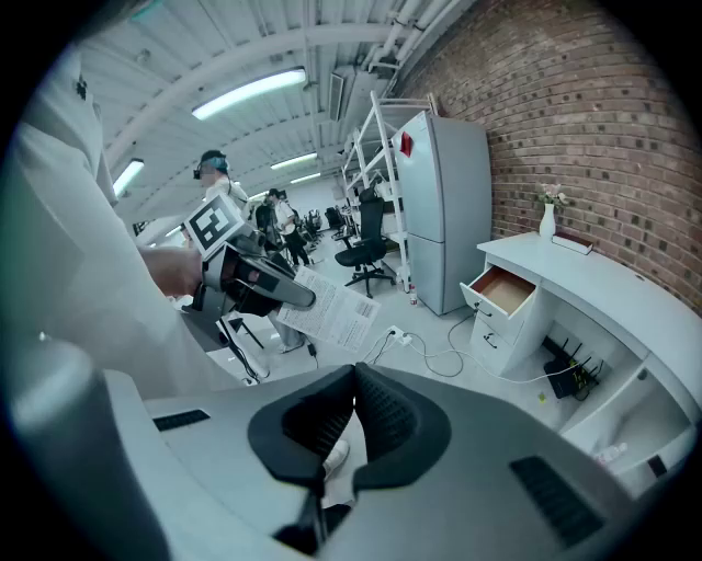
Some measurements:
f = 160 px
(1) Straight-line distance, pixel [222, 195] to pixel [404, 225]?
a. 3.69 meters
b. 0.36 meters
c. 1.69 meters
d. 0.78 meters
Solution: c.
(2) For this image, determine the depth of pixel [441, 335].
a. 2.84 meters
b. 1.88 meters
c. 1.25 meters
d. 0.83 meters
Solution: c.
(3) Please report the distance between the lens and pixel [381, 334].
a. 1.03 meters
b. 1.45 meters
c. 0.73 meters
Solution: b.
